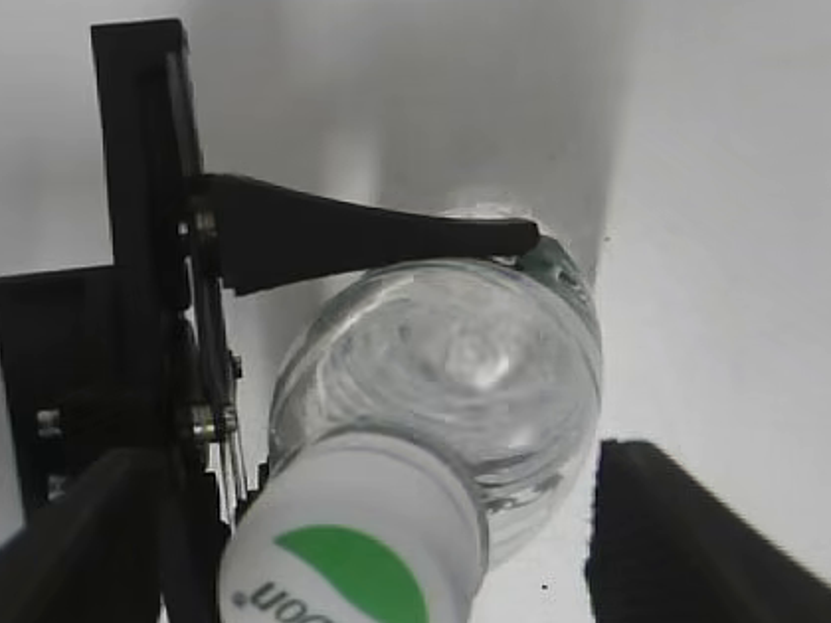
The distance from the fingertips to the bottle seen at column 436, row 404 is 2 inches.
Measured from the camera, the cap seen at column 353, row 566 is 5 inches away.
